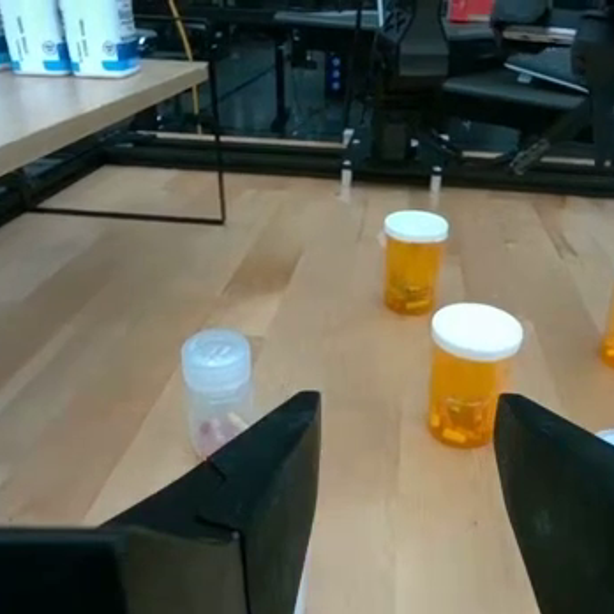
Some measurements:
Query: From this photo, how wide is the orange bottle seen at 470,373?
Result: 4 cm
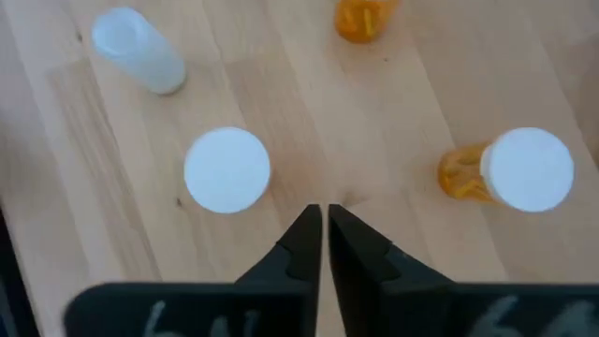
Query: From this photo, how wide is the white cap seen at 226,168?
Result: 4 cm
